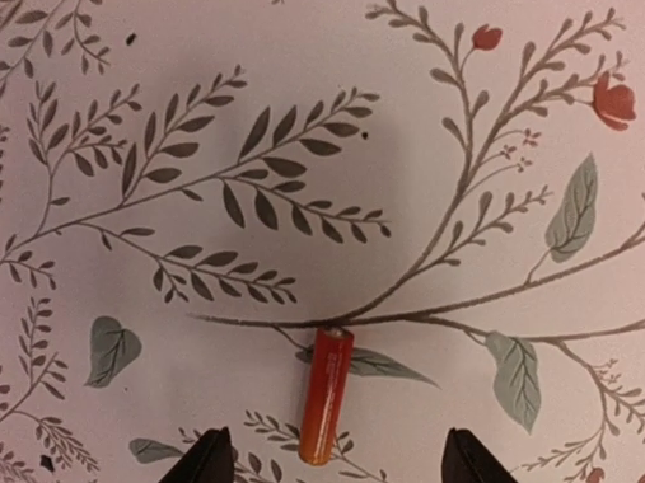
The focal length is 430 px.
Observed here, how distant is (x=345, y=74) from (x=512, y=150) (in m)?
0.048

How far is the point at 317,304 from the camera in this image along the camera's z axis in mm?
118

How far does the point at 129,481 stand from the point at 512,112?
7.13 inches

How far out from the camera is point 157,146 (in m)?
0.114

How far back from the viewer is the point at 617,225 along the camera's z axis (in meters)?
0.107

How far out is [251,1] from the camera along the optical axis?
0.105m

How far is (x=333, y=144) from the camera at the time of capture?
11.0 cm

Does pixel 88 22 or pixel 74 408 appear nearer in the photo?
pixel 88 22

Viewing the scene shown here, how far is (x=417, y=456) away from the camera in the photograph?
12.5 cm

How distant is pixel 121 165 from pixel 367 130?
0.232 ft

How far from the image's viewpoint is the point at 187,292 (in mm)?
121

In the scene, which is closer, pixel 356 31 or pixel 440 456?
pixel 356 31

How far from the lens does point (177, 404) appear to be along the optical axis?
0.129 meters

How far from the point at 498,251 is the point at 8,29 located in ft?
0.574

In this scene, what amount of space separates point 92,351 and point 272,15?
0.119 meters

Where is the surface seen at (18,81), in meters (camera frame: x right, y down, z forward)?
(-0.103, -0.052, 0.114)

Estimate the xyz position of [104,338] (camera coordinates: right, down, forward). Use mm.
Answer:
(-71, 32, 127)

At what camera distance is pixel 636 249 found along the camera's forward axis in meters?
0.107

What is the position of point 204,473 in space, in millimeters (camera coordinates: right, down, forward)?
(-23, 45, 75)
